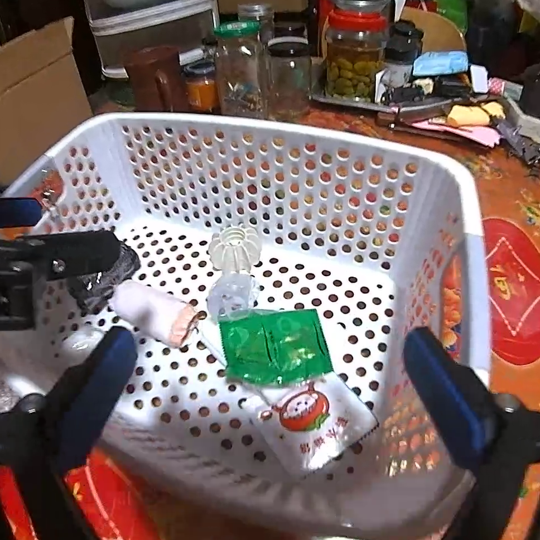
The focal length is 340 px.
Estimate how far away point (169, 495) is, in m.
0.174
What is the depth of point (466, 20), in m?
0.734
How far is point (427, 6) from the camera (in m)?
0.716
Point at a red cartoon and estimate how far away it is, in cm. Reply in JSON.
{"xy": [305, 411], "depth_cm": 19.9}
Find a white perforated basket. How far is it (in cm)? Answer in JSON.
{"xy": [361, 225], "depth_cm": 25.7}
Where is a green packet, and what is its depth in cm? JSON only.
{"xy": [268, 348], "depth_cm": 20.9}
